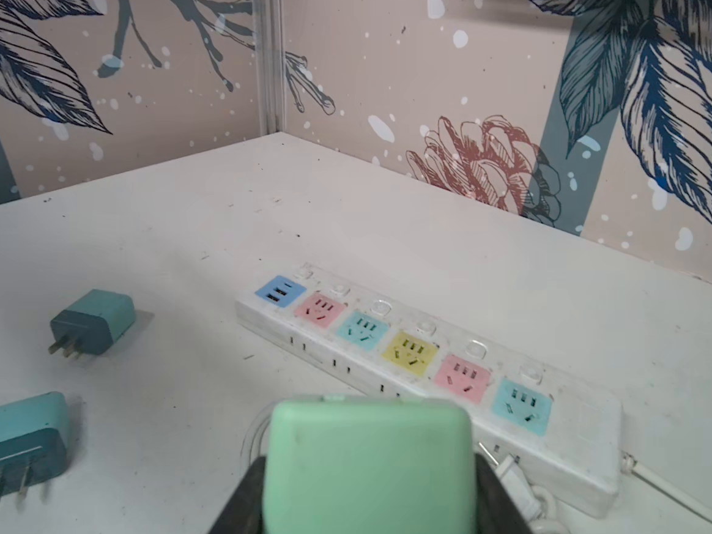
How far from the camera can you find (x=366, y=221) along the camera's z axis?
1.793ft

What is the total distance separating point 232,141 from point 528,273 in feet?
2.115

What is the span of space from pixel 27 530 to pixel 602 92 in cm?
65.9

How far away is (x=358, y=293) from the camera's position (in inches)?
14.61

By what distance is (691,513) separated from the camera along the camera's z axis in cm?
25.9

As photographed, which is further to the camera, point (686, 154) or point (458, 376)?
point (686, 154)

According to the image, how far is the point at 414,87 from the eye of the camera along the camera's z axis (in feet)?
2.194

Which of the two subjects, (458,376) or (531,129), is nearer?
(458,376)

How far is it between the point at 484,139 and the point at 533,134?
2.91 inches

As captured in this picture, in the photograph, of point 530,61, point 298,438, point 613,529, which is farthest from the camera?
point 530,61

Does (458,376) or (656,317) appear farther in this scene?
(656,317)

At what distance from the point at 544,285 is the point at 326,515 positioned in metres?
0.429

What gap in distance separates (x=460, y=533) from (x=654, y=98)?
22.65 inches

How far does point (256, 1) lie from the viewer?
76.6cm

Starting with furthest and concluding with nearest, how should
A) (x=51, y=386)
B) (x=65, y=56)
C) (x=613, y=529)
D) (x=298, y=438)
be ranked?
(x=65, y=56)
(x=51, y=386)
(x=613, y=529)
(x=298, y=438)

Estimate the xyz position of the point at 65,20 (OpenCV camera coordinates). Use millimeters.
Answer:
(-409, -327, 573)

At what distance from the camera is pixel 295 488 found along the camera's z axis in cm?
7.7

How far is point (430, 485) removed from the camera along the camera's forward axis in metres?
0.076

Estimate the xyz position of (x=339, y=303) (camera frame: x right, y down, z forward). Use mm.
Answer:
(-13, 28, 360)

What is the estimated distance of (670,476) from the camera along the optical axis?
277mm

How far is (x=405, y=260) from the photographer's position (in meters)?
0.474

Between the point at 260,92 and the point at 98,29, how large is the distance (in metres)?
0.308

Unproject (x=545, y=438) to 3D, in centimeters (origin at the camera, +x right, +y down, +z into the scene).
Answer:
(11.9, 9.9, 26.0)
